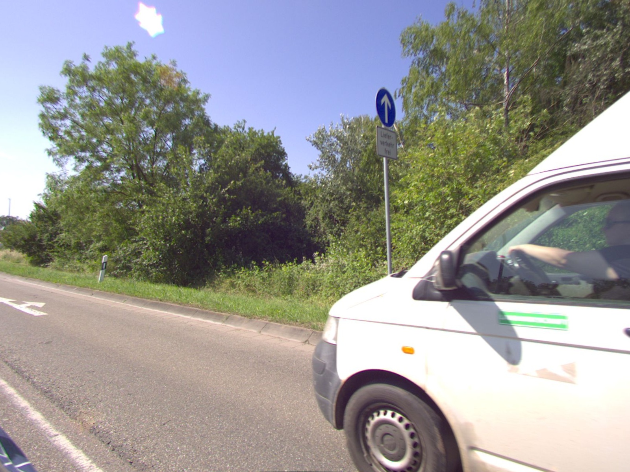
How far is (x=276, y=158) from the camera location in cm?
2377

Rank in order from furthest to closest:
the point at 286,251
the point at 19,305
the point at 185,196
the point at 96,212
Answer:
1. the point at 286,251
2. the point at 96,212
3. the point at 185,196
4. the point at 19,305

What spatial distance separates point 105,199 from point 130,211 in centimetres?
337

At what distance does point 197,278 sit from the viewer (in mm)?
14136

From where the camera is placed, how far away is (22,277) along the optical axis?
1608 cm

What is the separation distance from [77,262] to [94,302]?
12691 mm

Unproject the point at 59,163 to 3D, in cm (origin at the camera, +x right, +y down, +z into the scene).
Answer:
(-1078, -294, 1613)

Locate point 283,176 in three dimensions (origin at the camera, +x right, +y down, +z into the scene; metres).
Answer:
(-1.96, -3.42, 23.35)

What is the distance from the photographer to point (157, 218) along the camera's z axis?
1319 cm

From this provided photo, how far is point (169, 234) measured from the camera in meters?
14.4

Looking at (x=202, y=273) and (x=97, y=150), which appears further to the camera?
(x=97, y=150)

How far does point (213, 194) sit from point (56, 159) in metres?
7.08

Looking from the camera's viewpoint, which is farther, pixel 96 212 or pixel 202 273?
pixel 96 212

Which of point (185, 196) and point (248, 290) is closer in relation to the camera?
point (248, 290)

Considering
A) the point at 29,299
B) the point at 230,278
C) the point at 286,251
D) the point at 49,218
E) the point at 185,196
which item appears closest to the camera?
the point at 29,299

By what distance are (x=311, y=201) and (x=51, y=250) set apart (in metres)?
19.3

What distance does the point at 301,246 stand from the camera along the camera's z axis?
62.8 feet

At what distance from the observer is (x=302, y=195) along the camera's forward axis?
21673 mm

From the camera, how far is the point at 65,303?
9.62 meters

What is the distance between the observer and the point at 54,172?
15286 mm

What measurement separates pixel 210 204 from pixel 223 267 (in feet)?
8.79

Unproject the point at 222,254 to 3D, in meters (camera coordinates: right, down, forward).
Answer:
(-3.62, 0.69, 15.08)

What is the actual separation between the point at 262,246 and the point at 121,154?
6.93 metres
